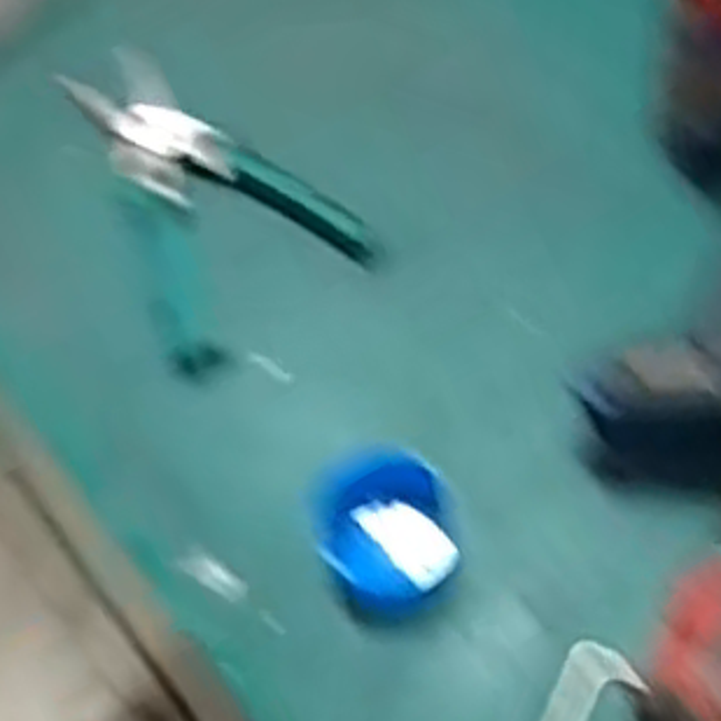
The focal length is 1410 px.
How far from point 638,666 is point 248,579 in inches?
7.74

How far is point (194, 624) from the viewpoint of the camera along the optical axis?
71.9 cm

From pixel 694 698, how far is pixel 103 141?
0.449 metres

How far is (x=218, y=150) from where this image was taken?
79.9 cm

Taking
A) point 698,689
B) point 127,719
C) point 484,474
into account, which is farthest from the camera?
point 127,719

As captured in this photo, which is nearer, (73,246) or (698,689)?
(698,689)

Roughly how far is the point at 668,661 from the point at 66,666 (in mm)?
984

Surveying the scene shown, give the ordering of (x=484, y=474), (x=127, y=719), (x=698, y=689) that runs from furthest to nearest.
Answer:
(x=127, y=719), (x=484, y=474), (x=698, y=689)

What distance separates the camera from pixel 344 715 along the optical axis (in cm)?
69.5

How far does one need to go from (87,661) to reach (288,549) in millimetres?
843

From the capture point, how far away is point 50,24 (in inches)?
33.88

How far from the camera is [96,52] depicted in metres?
0.849

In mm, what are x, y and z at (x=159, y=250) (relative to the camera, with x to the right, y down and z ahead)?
(-111, -61, 791)

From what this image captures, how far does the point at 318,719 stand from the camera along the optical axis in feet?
2.283

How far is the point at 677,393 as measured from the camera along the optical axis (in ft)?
2.111

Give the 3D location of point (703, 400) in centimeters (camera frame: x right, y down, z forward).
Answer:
(15.8, 1.8, 63.8)

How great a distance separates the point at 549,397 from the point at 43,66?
36.7 centimetres

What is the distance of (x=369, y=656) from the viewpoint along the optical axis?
27.55 inches

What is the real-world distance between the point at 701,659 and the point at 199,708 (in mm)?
866

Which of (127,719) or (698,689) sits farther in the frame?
(127,719)

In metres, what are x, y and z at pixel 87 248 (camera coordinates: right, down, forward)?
(-0.152, -0.063, 0.795)

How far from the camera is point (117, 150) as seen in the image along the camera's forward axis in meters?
0.815
